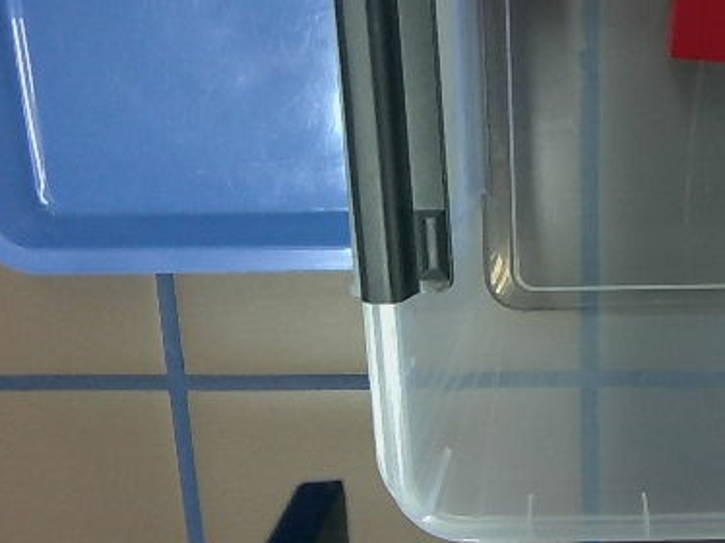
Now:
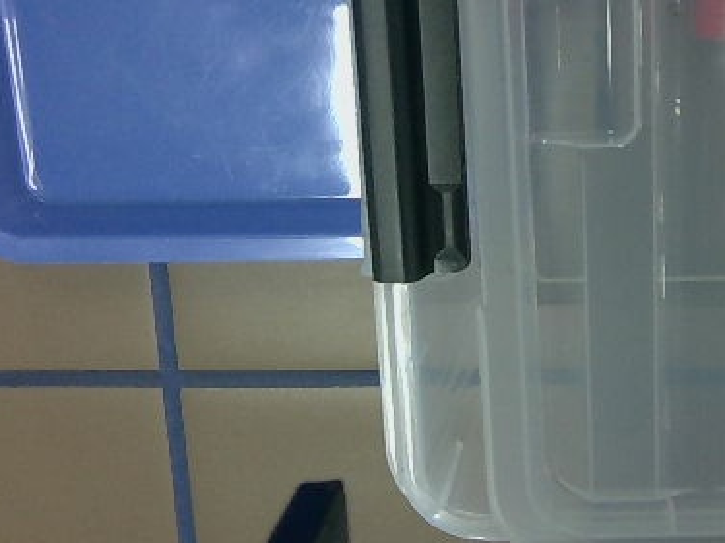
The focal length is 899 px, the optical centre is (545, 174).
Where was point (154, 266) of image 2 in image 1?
[160, 277]
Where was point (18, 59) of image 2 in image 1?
[29, 77]
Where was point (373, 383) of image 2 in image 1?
[368, 390]
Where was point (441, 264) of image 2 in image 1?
[425, 284]
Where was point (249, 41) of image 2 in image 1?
[249, 62]
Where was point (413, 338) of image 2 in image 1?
[400, 353]
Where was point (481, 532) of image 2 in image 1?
[471, 534]
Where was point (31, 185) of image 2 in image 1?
[43, 199]
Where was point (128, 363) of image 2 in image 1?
[137, 368]
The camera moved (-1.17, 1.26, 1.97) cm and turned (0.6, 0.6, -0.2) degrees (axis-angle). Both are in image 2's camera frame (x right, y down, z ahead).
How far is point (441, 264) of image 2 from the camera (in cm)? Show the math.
In image 1: (425, 284)
Lens distortion: small
Without the rotation = (425, 284) rotated by (-0.6, -0.6, 0.2) degrees = (415, 293)
Disparity in y = 293 - 264 = 29 px
Pixels from centre = 293 - 174 = 119 px
Depth = (focal length × move down - pixels from centre × move ahead) / disparity = (899 × 1.26 - 119 × 1.97) / 29 = (1132.74 - 234.43) / 29 = 898.31 / 29 = 31.0 cm
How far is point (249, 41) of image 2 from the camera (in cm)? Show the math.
In image 1: (249, 62)
Lens distortion: small
Without the rotation = (249, 62) rotated by (-0.6, -0.6, 0.2) degrees = (239, 70)
Disparity in y = 70 - 41 = 29 px
Pixels from centre = 70 - 174 = -104 px
Depth = (focal length × move down - pixels from centre × move ahead) / disparity = (899 × 1.26 - (-104) × 1.97) / 29 = (1132.74 - (-204.88)) / 29 = 1337.62 / 29 = 46.1 cm
